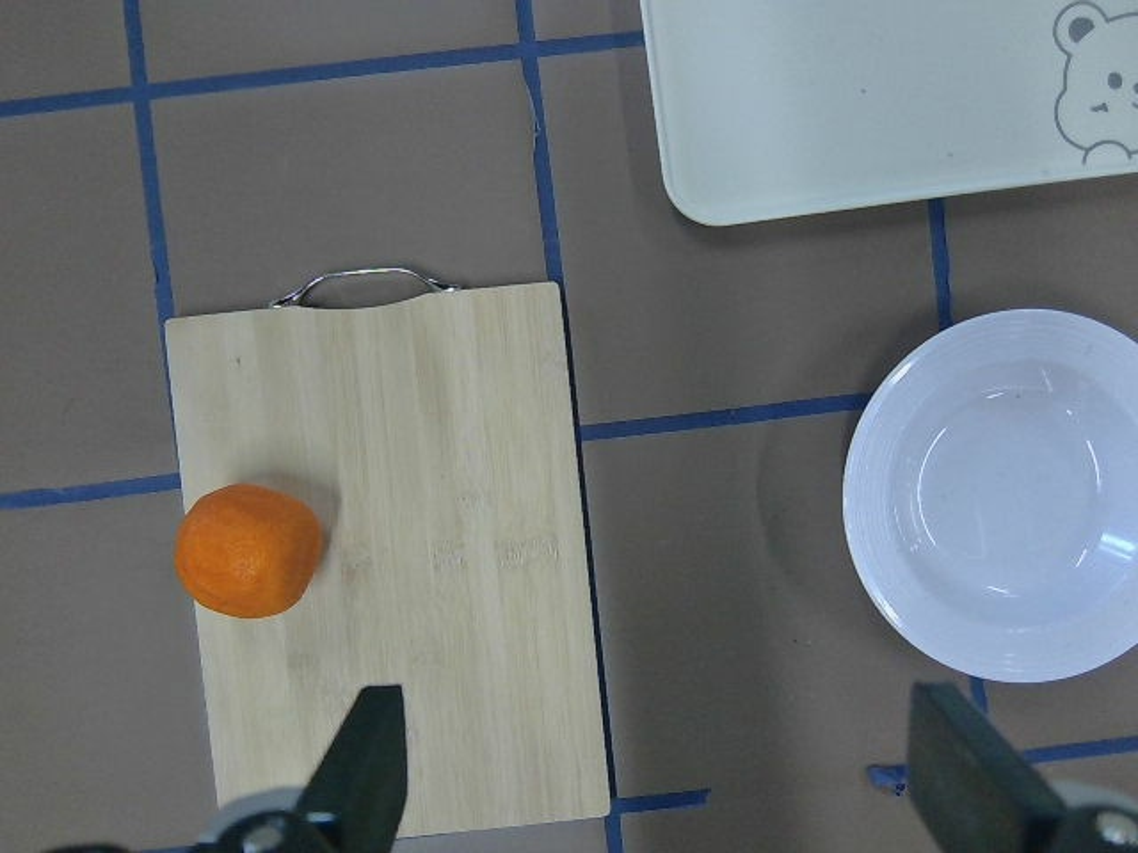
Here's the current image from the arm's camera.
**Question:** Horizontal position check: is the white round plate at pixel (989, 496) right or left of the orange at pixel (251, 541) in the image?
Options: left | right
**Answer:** right

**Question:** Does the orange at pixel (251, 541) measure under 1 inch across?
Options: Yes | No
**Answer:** No

